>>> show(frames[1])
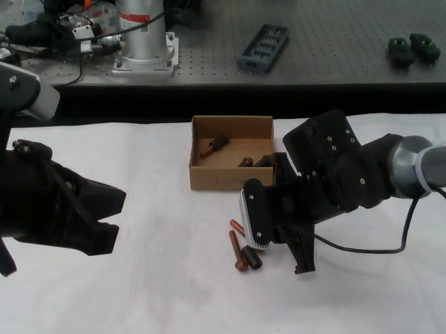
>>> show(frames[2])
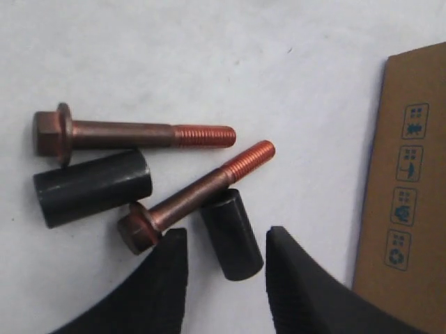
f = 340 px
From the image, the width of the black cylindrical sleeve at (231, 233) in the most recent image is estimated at 17 millimeters.
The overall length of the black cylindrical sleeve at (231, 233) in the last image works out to 35 millimeters.
